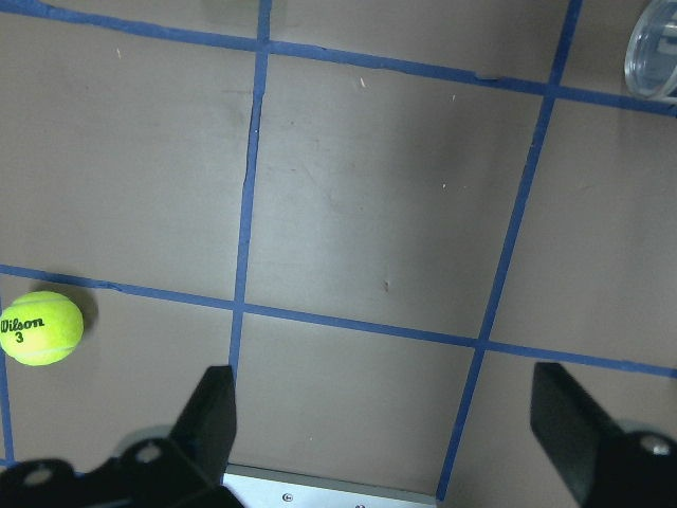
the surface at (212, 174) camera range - 0.44 meters
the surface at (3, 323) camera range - 0.43 meters
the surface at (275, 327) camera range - 0.48 meters
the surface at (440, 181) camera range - 0.43 meters
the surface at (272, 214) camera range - 0.45 meters
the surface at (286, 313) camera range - 0.48 meters
